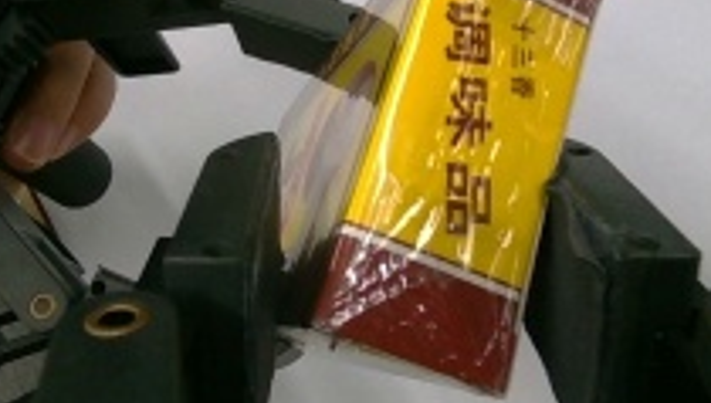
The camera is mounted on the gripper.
the spot at pixel (x=644, y=62) distance from lens: 270 mm.
the spot at pixel (x=25, y=59) depth estimate: 163 mm.
the spot at pixel (x=553, y=228) distance from lens: 86 mm.
estimated 3D distance, the spot at pixel (x=641, y=66) to the spot at pixel (x=644, y=62): 2 mm.
the spot at pixel (x=28, y=82) camera distance: 188 mm.
the spot at pixel (x=49, y=204) range from camera: 341 mm.
camera-to-spot at pixel (x=421, y=137) distance: 101 mm.
range to the spot at pixel (x=641, y=66): 270 mm.
